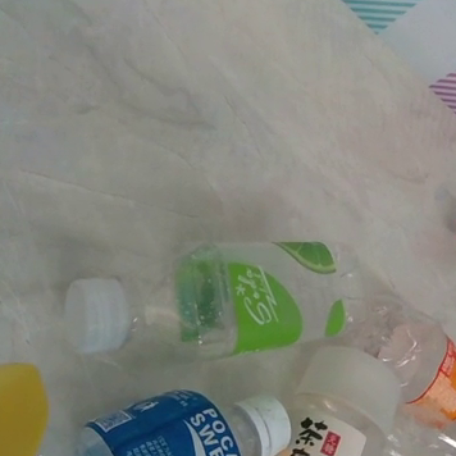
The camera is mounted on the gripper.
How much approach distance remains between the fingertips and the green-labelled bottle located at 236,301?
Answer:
0.126m more.
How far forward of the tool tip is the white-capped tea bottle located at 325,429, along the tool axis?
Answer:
Still 0.110m.
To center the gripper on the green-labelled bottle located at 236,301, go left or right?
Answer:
From what I can see, left.
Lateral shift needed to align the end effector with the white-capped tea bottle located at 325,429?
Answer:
Maybe 0.017m to the right.
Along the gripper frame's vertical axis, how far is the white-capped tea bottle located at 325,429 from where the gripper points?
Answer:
It's 0.145m down in the gripper's frame.
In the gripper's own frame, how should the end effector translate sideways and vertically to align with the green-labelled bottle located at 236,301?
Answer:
You'd move 0.027m to the left and 0.076m down.
